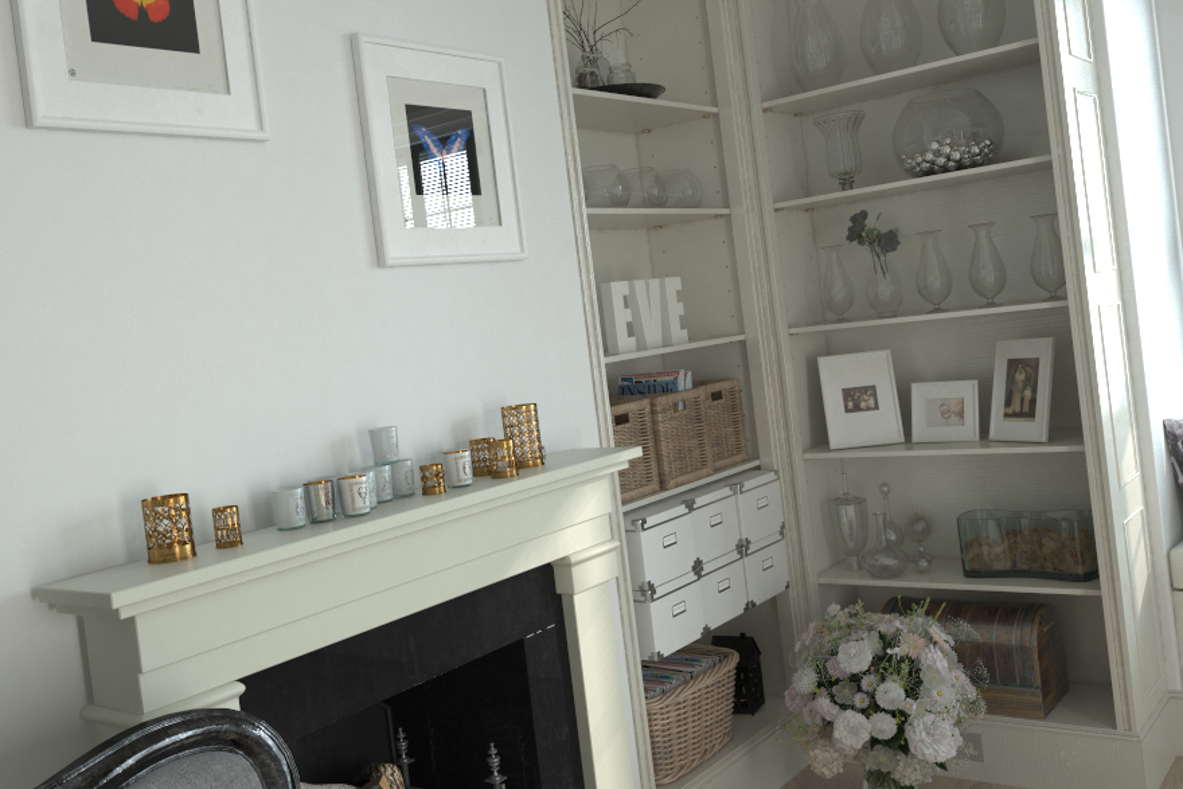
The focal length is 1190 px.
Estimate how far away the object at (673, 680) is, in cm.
357.7
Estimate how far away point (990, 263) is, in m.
3.568
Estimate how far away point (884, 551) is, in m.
3.722
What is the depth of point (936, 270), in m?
3.672
